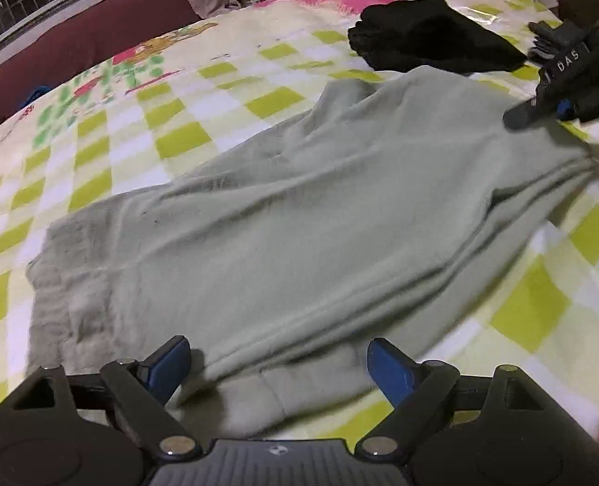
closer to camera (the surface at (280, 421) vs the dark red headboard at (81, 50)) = surface at (280, 421)
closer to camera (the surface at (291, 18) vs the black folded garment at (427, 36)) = black folded garment at (427, 36)
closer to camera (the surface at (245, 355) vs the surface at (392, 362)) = surface at (392, 362)
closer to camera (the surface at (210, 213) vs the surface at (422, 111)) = surface at (210, 213)
